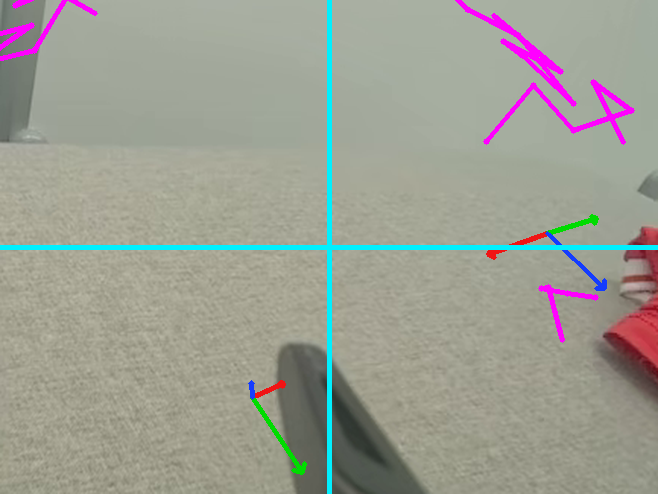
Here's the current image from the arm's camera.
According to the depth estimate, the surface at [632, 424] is 32 cm from the camera.
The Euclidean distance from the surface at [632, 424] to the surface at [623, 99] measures 84 cm.
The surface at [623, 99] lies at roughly 108 cm from the camera.
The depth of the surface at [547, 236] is 46 cm.
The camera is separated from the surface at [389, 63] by 83 cm.
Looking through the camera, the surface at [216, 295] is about 29 cm away.
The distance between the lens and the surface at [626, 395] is 33 cm.
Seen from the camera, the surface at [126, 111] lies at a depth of 69 cm.
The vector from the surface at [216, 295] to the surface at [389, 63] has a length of 59 cm.
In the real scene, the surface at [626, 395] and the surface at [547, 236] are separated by 14 cm, point to point.
